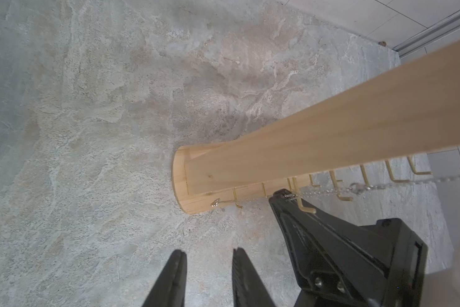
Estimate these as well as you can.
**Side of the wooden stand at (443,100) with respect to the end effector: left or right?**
right

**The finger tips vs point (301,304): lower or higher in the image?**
higher

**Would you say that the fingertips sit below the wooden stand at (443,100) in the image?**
yes

